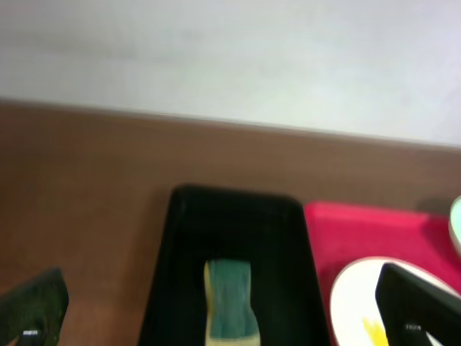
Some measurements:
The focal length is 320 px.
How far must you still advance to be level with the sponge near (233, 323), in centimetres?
14.9
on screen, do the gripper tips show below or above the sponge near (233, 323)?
above
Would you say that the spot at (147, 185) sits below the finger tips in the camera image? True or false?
false
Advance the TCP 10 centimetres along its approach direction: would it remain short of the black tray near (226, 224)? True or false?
true
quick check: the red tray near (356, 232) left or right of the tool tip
right
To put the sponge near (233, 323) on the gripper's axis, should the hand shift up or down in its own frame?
down
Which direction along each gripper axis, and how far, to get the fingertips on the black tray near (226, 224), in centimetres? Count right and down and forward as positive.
[0.3, 19.8, 30.5]
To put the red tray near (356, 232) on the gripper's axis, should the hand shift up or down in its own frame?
down
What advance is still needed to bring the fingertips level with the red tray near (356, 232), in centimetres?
31.9
